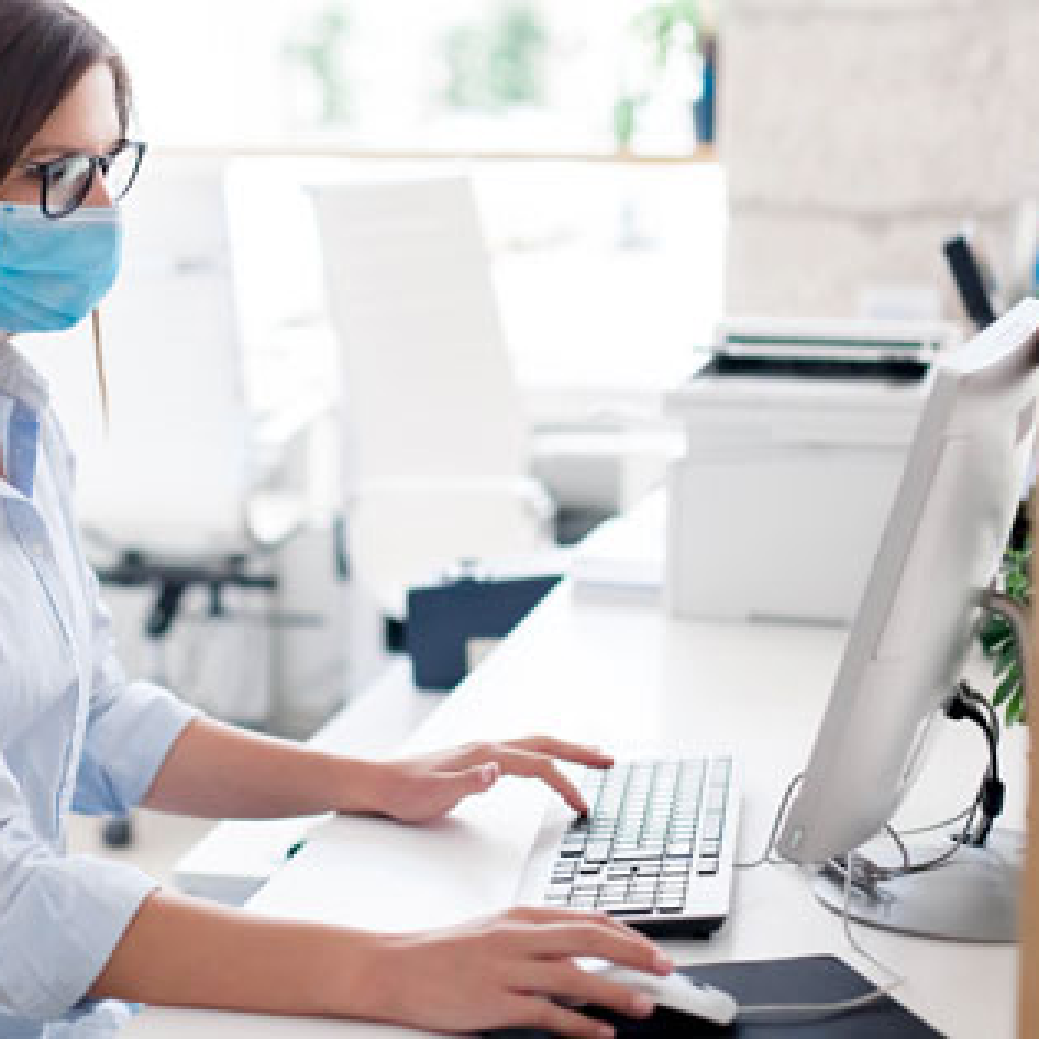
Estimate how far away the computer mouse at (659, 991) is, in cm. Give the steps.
Endpoints: (575, 963), (738, 1011)
Real size ≈ 10.0 cm
Apparent size = √((738 - 575)² + (1011 - 963)²) = 170 px
Focal length ≈ 2060 px
Depth = focal length · real size / apparent size = 2060 · 10.0 / 170 = 121.2 cm
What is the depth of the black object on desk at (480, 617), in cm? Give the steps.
Endpoints: (431, 692), (550, 573)
Real size ≈ 19.6 cm
Apparent size = √((550 - 431)² + (692 - 573)²) = 168 px
Depth = focal length · real size / apparent size = 2060 · 19.6 / 168 = 240.3 cm
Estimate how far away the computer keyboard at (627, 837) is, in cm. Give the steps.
Endpoints: (541, 854), (735, 854)
Real size ≈ 14.3 cm
Apparent size = 735 - 541 = 194 px
Depth = focal length · real size / apparent size = 2060 · 14.3 / 194 = 151.8 cm
